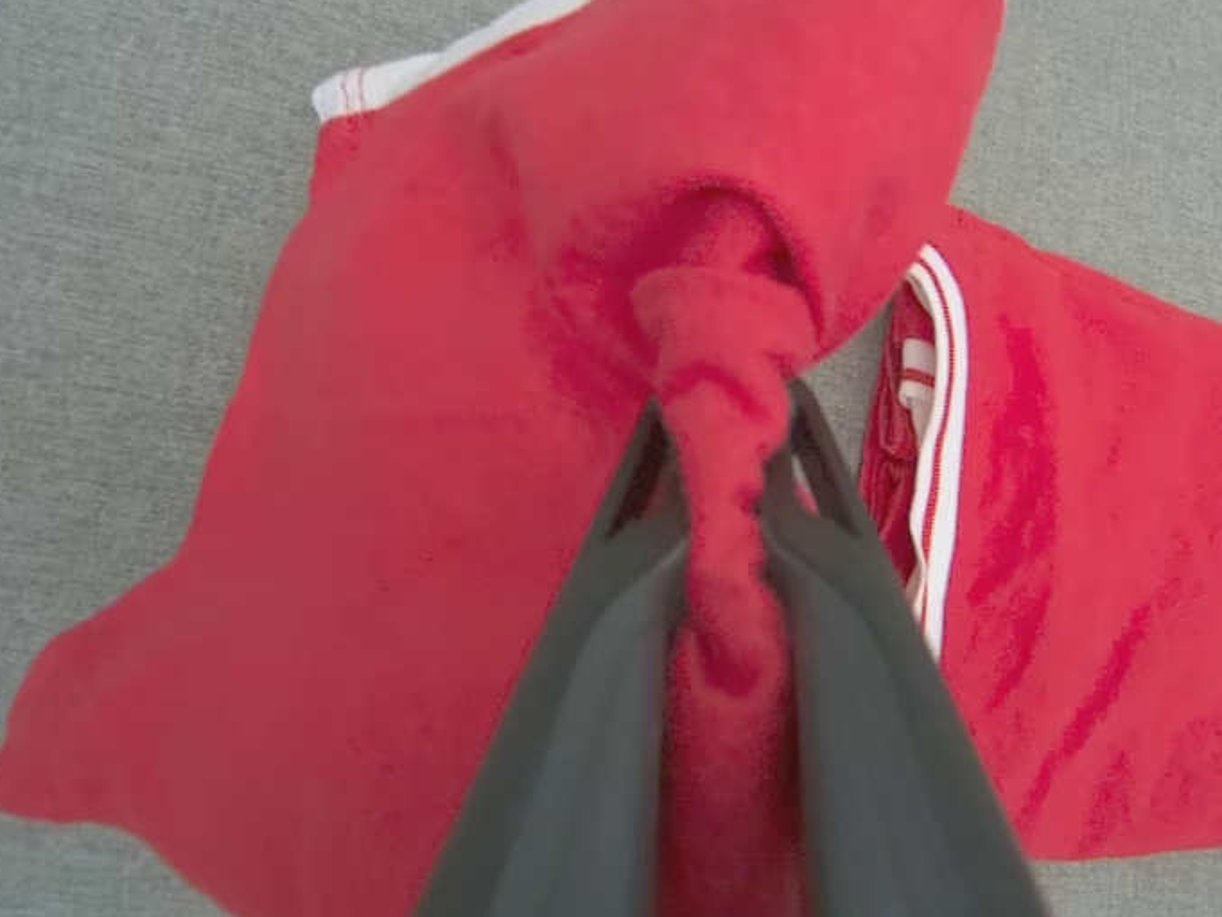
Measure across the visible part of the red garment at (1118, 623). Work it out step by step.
Physical size ≈ 16.8 cm
Edges: (1112, 854), (1128, 286)
Size in pixels = √((1128 - 1112)² + (854 - 286)²) = 568 px
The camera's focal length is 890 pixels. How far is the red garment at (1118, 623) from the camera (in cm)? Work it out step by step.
Distance = focal length · physical size / size in pixels = 890 · 16.8 / 568 = 26.3 cm
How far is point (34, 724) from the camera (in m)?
0.175
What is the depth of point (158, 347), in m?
0.200
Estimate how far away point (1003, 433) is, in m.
0.248
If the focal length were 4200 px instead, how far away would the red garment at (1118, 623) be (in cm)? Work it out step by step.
Distance = focal length · physical size / size in pixels = 4200 · 16.8 / 568 = 124.2 cm
